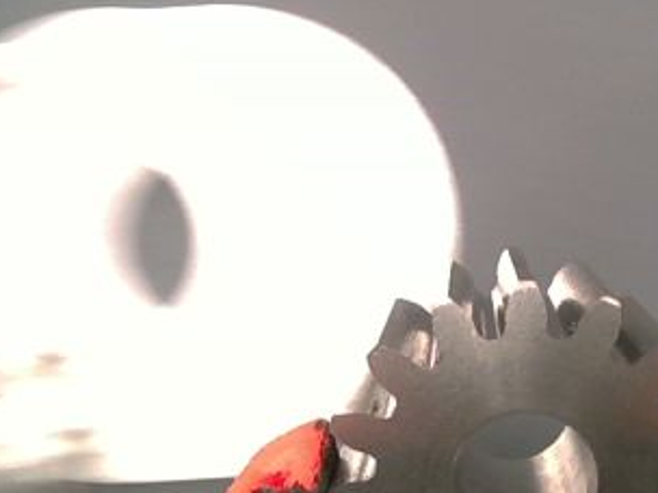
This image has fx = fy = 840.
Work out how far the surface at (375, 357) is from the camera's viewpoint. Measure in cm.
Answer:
It's about 8.2 cm away.
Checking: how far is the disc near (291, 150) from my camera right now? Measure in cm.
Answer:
The depth is 24.3 cm.
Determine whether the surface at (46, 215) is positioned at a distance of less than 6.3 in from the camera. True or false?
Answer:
false
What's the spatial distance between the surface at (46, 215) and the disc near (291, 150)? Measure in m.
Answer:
They're about 0.073 m apart.
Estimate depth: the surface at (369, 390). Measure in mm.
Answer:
89 mm, roughly.
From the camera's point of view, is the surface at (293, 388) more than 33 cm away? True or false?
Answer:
false
